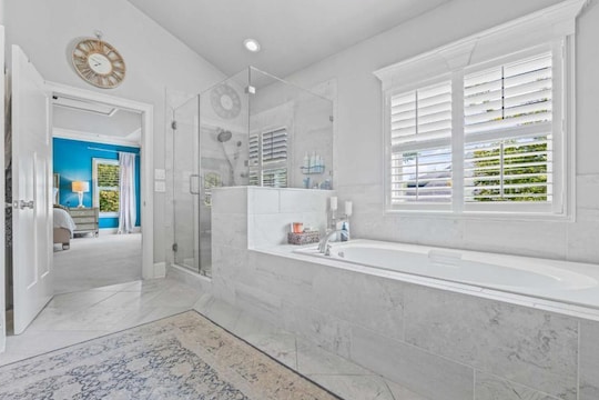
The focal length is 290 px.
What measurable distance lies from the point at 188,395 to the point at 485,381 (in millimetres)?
1233

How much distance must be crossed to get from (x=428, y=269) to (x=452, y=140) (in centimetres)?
98

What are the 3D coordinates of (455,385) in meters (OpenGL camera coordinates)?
(0.63, -0.75, -1.25)

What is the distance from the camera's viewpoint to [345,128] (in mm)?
2902

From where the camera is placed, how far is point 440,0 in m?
2.25

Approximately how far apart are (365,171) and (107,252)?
450cm

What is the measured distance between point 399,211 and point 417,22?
156 cm

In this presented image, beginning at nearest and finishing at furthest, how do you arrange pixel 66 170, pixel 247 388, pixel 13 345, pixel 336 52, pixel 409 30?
pixel 247 388, pixel 13 345, pixel 409 30, pixel 336 52, pixel 66 170

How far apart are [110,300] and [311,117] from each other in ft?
8.27

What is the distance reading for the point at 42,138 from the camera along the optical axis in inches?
91.7

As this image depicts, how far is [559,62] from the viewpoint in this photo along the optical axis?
1.84 meters

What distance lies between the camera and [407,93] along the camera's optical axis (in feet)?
8.18

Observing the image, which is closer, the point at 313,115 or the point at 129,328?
the point at 129,328

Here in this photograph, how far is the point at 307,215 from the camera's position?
273 centimetres

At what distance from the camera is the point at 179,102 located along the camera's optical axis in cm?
342

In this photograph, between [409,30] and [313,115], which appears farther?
[313,115]

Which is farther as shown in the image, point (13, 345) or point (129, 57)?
point (129, 57)

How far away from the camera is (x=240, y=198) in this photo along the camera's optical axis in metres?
2.34

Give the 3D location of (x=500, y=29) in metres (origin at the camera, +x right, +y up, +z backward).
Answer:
(1.33, 1.14, -1.99)

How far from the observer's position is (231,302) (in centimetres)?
241

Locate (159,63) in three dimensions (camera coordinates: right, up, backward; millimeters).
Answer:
(-1637, 1583, -3285)

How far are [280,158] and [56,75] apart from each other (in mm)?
2229

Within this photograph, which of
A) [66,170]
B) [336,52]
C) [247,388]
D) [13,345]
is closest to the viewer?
[247,388]
